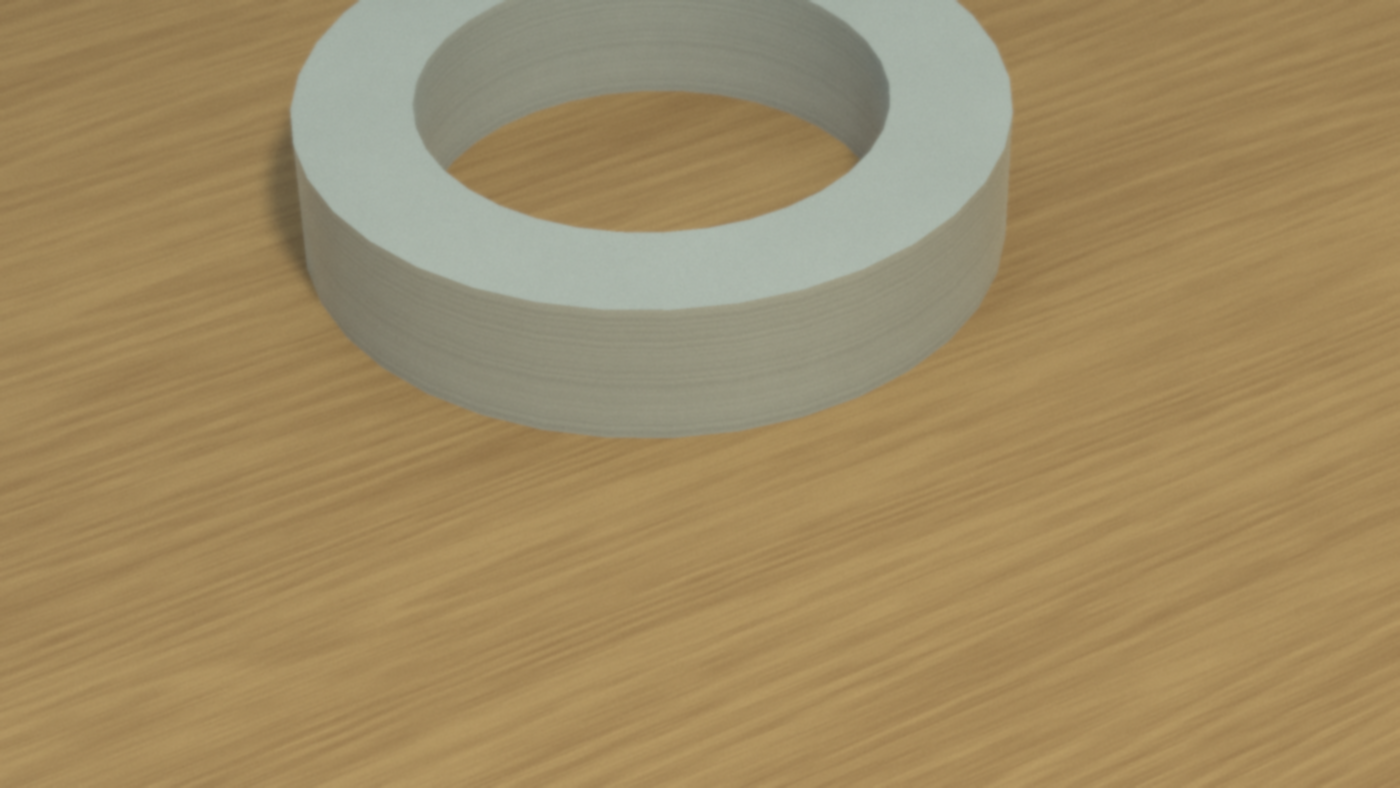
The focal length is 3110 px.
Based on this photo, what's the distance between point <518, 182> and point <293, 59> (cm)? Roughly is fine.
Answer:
6
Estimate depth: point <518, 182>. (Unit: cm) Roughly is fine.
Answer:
52
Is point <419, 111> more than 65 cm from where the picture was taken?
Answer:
No
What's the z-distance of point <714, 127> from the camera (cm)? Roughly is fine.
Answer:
53
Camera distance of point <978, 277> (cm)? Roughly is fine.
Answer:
48
